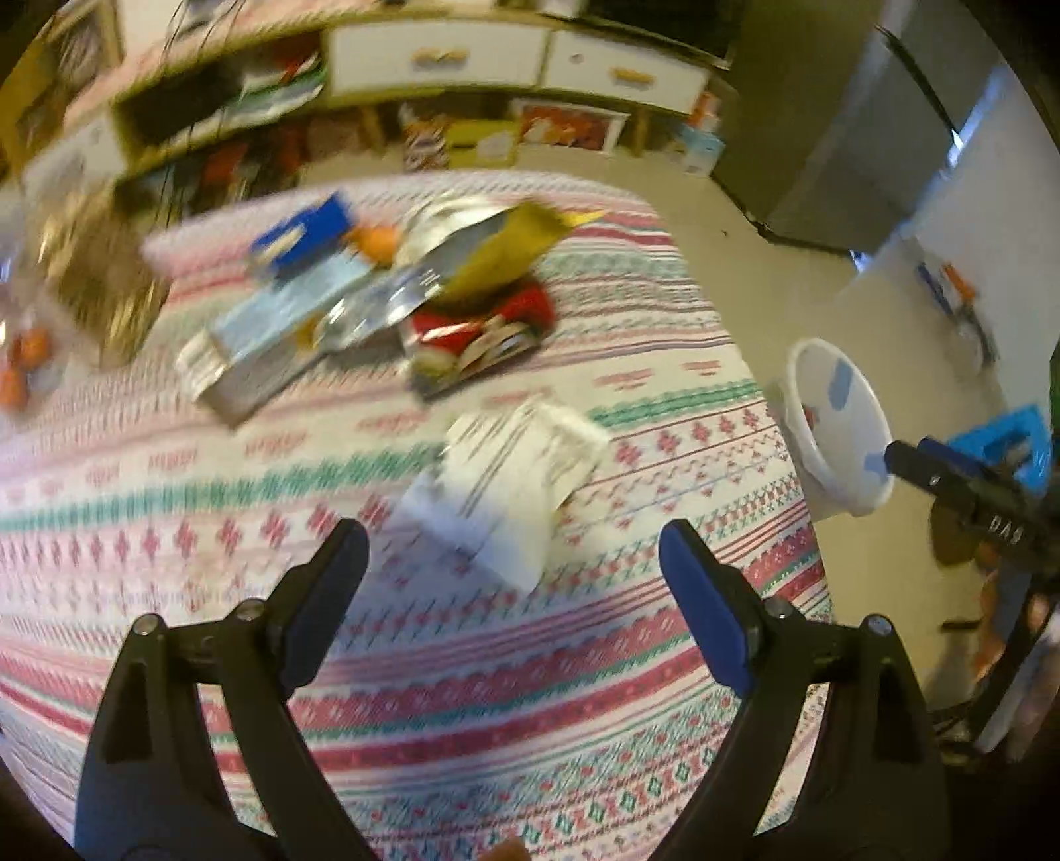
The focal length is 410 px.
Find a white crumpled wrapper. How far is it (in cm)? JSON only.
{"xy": [511, 477], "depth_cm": 18.9}
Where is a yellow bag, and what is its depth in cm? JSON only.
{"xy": [511, 252], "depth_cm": 16.0}
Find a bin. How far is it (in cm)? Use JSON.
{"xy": [842, 424], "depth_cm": 36.8}
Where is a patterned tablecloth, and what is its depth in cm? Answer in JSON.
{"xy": [199, 477], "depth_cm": 17.5}
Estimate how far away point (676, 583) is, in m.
0.096
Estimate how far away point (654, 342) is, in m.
0.264
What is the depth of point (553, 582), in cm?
18.9
